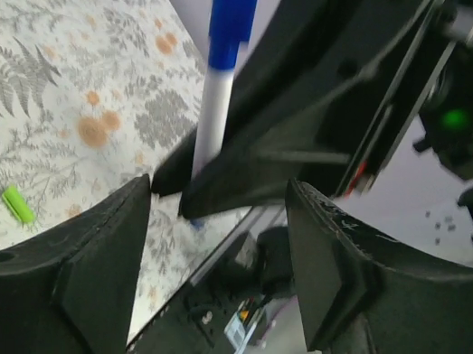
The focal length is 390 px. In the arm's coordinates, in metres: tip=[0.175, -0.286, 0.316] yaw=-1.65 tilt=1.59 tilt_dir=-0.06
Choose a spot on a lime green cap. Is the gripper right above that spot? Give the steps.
Lime green cap: pixel (14, 200)
Where the gripper would land: (222, 190)
Error right in the picture ≈ 0.013 m, ignoring height (the point only appears left of the landing spot because of the viewpoint)
Error up in the picture ≈ 0.125 m, ignoring height (the point only appears below the landing spot because of the viewpoint)
Picture right, in the arm's axes = (cos(yaw), sin(yaw)) = (cos(-1.65), sin(-1.65)) = (-0.079, -0.997)
Picture up, in the arm's axes = (-sin(yaw), cos(yaw)) = (0.997, -0.079)
Move = error right × picture right + error up × picture up = 0.013 × (-0.079, -0.997) + 0.125 × (0.997, -0.079) = (0.124, -0.023) m
New position = tip + move = (0.175, -0.286) + (0.124, -0.023) = (0.299, -0.309) m
Distance to move = √(0.124² + (-0.023)²) = 0.126 m
Lined up (within 0.02 m)? 0.126 ≥ 0.02, so no
